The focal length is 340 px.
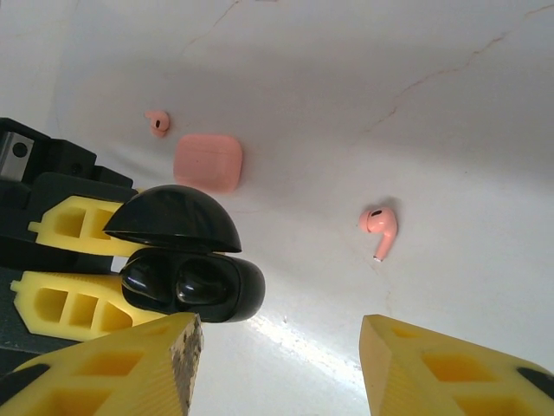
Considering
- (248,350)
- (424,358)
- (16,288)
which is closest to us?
(424,358)

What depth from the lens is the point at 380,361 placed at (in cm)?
7.7

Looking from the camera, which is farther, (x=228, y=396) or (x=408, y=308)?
(x=228, y=396)

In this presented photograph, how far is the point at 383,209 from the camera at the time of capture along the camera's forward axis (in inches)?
7.85

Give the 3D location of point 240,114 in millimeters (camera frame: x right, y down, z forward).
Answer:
(-26, -71, 263)

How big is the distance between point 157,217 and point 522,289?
0.19m

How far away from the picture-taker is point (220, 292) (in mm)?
97

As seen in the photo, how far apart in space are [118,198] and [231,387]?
0.20m

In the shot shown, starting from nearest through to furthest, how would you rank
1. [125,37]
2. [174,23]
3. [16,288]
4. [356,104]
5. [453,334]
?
[16,288] < [453,334] < [356,104] < [174,23] < [125,37]

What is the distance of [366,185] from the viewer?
0.22m

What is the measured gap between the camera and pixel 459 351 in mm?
70

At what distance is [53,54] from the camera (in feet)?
1.29

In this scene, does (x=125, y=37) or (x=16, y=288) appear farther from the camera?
(x=125, y=37)

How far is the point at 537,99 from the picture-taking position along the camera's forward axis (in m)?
0.17

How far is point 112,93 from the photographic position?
33.9 centimetres

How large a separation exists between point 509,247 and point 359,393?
12.5cm

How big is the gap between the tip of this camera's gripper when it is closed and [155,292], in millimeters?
39

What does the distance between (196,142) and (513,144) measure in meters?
0.20

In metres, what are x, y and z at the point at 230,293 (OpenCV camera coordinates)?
(-0.013, 0.025, 0.098)

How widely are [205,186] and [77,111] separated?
0.21m

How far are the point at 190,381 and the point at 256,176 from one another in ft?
0.60

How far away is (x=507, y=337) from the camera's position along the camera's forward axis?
7.01 inches

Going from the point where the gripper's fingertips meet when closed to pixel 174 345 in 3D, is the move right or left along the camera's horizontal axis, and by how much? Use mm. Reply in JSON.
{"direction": "left", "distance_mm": 23}

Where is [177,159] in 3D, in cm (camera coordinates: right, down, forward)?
(-7.7, -3.8, 26.8)

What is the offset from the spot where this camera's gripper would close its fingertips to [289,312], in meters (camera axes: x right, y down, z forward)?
(0.009, 0.040, 0.145)

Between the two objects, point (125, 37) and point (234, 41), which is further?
point (125, 37)

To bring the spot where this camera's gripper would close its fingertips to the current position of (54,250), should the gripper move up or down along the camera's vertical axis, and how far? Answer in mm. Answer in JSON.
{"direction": "up", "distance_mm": 18}
